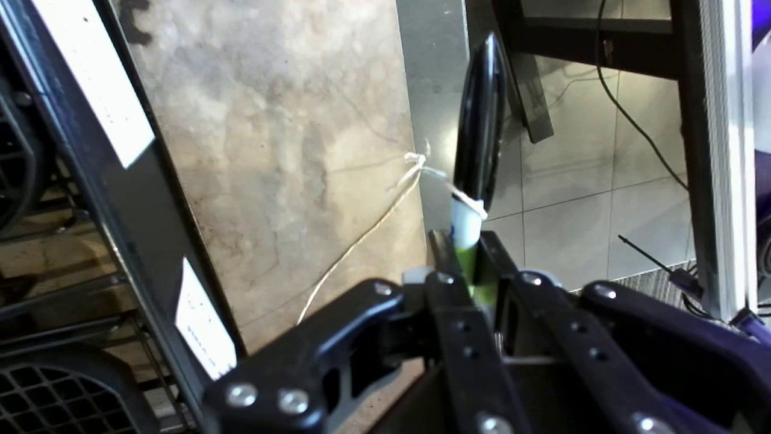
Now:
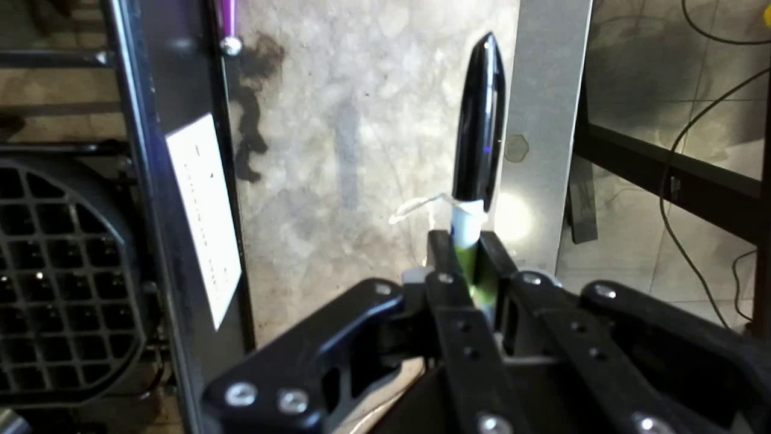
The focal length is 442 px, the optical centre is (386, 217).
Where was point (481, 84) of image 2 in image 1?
moved
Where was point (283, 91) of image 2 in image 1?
out of view
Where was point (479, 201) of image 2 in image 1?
moved
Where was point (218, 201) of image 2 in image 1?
[101, 52]
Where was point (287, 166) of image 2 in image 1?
[175, 23]
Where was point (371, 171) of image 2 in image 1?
[264, 14]
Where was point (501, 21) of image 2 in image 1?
out of view
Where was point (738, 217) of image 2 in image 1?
[666, 58]
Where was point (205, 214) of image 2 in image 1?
[82, 54]
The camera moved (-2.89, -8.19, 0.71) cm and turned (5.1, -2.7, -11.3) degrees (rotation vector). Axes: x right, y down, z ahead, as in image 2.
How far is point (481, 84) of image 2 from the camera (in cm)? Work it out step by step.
Same point in image 1: it moved, so can't triangulate
Depth by eye ≈ 14.8 cm
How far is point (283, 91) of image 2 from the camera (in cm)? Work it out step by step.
Same point in image 1: out of view, so can't triangulate
Depth by eye ≈ 25.8 cm
